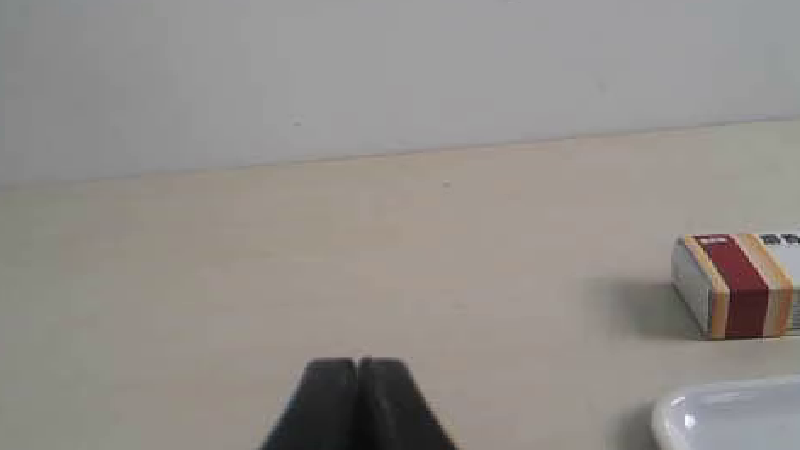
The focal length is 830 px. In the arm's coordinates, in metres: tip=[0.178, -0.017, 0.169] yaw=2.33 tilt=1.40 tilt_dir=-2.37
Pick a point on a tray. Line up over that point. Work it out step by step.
Tray: pixel (697, 447)
Where the gripper would land: below the picture
Gap right in the picture ~ 0.131 m
Gap up in the picture ~ 0.176 m
Picture right, in the arm's axes = (cos(yaw), sin(yaw)) = (cos(2.33), sin(2.33)) = (-0.688, 0.725)
Picture up, in the arm's axes = (-sin(yaw), cos(yaw)) = (-0.725, -0.688)
Move = gap right * picture right + gap up * picture up = 0.131 * (-0.688, 0.725) + 0.176 * (-0.725, -0.688) = (-0.218, -0.026) m
Goal = tip + move = (0.178, -0.017) + (-0.218, -0.026) = (-0.040, -0.043) m
Length of the move = sqrt((-0.218)**2 + (-0.026)**2) = 0.220 m
Lined up to begin with (within 0.02 m)? 0.220 >= 0.02, so no
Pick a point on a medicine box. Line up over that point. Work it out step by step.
Medicine box: pixel (794, 282)
Where the gripper would land: below the picture
Gap right in the picture ~ 0.207 m
Gap up in the picture ~ 0.261 m
Picture right, in the arm's axes = (cos(yaw), sin(yaw)) = (cos(2.33), sin(2.33)) = (-0.688, 0.725)
Picture up, in the arm's axes = (-sin(yaw), cos(yaw)) = (-0.725, -0.688)
Move = gap right * picture right + gap up * picture up = 0.207 * (-0.688, 0.725) + 0.261 * (-0.725, -0.688) = (-0.332, -0.029) m
Goal = tip + move = (0.178, -0.017) + (-0.332, -0.029) = (-0.154, -0.046) m
Length of the move = sqrt((-0.332)**2 + (-0.029)**2) = 0.333 m
Lined up to begin with (within 0.02 m)? 0.333 >= 0.02, so no
